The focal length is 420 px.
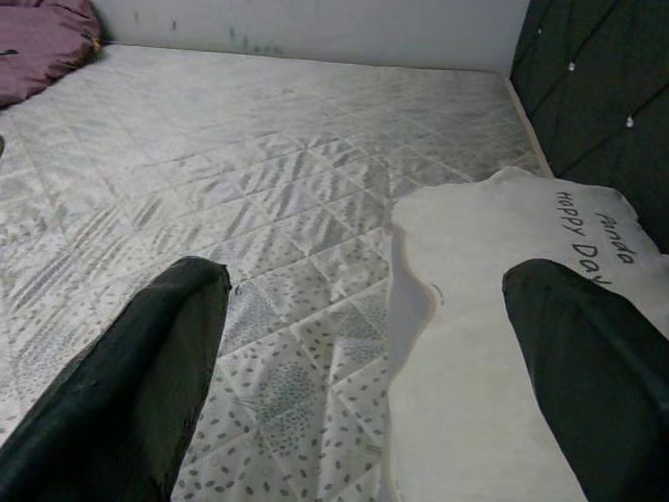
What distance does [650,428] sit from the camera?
6.1cm

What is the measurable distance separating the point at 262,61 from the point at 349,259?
2.821 ft

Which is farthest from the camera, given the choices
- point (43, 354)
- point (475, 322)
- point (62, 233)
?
point (62, 233)

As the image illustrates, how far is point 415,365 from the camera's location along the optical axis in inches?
14.73

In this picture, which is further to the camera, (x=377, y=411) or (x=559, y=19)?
(x=559, y=19)

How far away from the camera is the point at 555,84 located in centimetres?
84.4

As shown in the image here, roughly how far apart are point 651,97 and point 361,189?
0.431m

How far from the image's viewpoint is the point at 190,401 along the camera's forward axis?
8.0 cm

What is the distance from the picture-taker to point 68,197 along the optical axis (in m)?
0.739

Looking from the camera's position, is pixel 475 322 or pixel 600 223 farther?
pixel 600 223

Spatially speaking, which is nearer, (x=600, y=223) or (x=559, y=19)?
(x=600, y=223)

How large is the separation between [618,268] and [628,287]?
0.081ft

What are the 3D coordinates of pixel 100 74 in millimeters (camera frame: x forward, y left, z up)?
(1154, 632, 468)

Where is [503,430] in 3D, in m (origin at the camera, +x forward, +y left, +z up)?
(0.298, -0.119, -0.128)

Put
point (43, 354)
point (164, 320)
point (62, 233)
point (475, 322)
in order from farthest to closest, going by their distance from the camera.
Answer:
point (62, 233) > point (43, 354) > point (475, 322) > point (164, 320)

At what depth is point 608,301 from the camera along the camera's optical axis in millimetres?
76

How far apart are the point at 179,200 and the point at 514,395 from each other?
0.612 meters

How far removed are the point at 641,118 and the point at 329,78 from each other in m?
0.776

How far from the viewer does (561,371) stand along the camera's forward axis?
0.268 feet

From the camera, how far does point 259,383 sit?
1.585ft

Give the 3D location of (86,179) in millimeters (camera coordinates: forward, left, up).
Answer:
(781, 454, 125)

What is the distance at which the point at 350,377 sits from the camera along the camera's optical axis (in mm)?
497

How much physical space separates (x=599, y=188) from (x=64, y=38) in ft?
4.438
